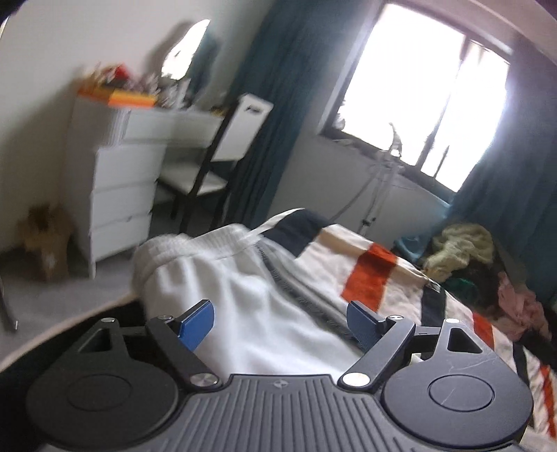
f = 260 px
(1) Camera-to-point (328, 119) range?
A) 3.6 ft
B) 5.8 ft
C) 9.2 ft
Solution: B)
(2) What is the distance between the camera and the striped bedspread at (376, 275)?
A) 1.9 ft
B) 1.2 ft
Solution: A)
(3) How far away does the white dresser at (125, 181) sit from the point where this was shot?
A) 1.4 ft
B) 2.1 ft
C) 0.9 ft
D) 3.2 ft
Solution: D)
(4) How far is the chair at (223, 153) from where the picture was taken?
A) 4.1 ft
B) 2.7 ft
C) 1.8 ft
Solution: A)
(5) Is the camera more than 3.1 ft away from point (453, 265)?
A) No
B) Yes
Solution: B)
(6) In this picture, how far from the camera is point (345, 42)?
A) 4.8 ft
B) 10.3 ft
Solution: A)
